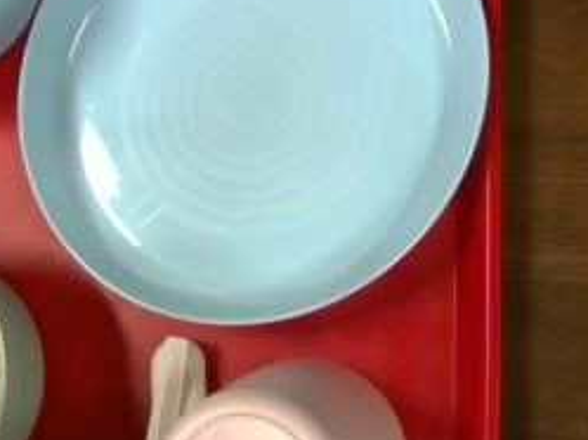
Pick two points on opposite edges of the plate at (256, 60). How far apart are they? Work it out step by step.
Actual size ≈ 18.4 cm
Edge pixels: (22, 87), (487, 87)
Apparent size = 487 - 22 = 465 px
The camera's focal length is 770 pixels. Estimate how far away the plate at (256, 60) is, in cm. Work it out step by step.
Distance from the camera = focal length * actual size / apparent size = 770 * 18.4 / 465 = 30.5 cm
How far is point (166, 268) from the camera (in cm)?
30.8
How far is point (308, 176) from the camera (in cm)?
30.0
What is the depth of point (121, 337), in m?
0.312
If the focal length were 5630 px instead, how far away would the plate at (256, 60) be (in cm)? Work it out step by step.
Distance from the camera = focal length * actual size / apparent size = 5630 * 18.4 / 465 = 222.8 cm
